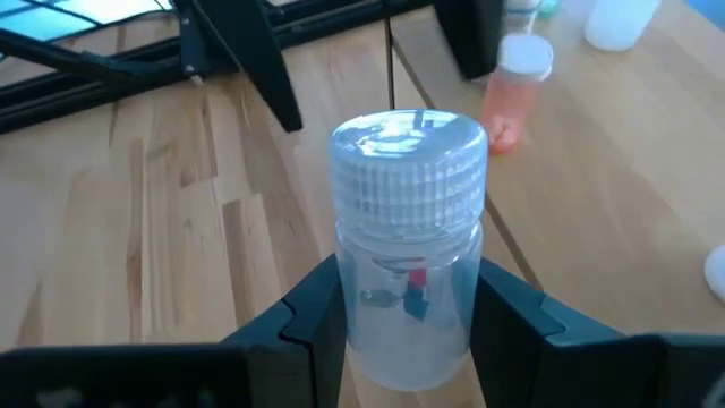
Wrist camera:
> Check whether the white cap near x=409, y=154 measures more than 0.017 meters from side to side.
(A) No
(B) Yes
B
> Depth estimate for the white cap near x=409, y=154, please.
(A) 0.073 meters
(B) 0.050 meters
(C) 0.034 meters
A
